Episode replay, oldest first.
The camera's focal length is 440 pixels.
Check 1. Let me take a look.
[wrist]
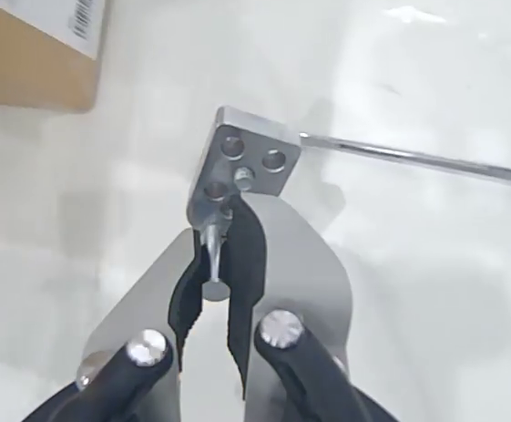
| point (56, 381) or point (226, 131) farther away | point (56, 381) |
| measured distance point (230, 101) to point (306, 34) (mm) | 43 |
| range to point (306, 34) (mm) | 190 |
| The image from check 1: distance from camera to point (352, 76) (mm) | 184 |
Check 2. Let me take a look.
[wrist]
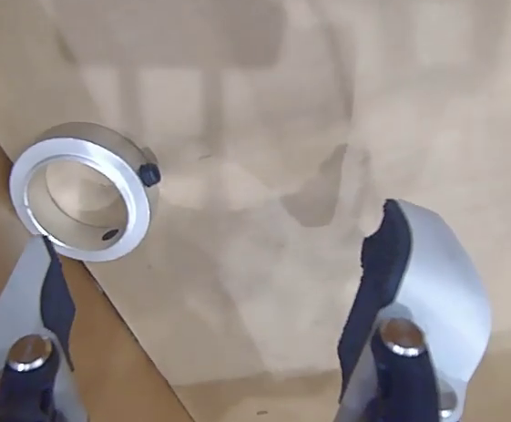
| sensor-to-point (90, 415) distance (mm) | 151 |
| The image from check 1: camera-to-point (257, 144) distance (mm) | 126 |
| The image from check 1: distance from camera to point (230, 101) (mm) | 199 |
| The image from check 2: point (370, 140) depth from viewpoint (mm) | 141 |
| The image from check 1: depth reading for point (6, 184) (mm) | 238 |
